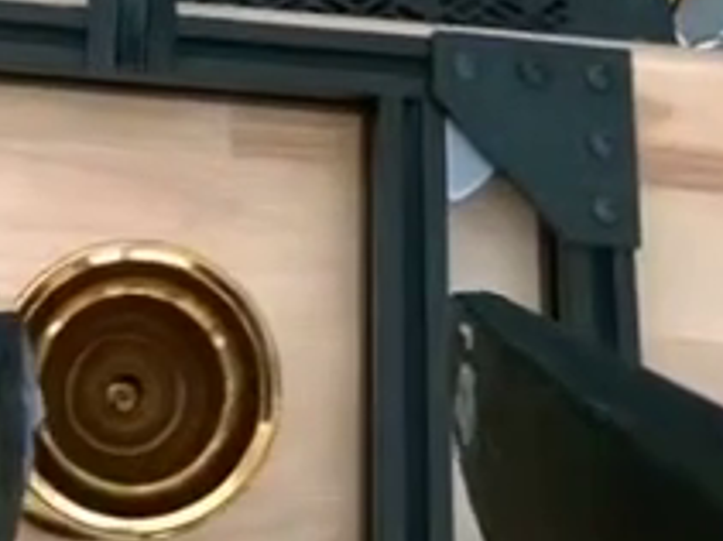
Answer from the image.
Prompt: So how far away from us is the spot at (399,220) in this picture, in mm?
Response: 330mm

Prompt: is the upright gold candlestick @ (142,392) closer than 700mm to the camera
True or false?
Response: true

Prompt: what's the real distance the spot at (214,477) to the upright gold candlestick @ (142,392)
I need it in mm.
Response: 31mm

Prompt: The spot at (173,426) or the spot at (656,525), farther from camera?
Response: the spot at (173,426)

